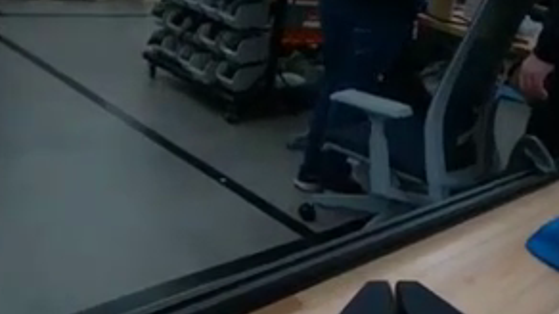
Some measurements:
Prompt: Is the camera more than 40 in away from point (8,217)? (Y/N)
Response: Y

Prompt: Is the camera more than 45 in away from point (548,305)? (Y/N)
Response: N

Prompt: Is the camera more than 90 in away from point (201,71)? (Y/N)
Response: Y

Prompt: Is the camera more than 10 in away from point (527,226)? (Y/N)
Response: Y

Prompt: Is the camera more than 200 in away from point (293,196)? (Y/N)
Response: N

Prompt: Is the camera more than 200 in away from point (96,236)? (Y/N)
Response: N

